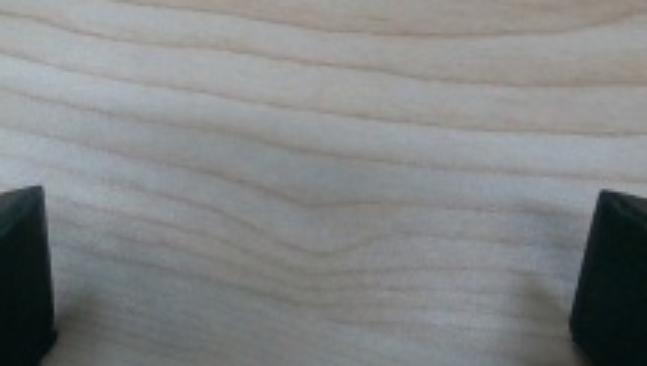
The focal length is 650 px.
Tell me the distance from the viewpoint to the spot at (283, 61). It's 125 millimeters away.
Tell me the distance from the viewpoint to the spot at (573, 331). It's 104 millimeters away.
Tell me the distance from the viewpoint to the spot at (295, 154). It's 115 millimeters away.
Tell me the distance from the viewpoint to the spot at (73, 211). It's 106 millimeters away.
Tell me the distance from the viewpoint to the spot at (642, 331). It's 82 millimeters away.
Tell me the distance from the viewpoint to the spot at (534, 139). It's 122 millimeters away.
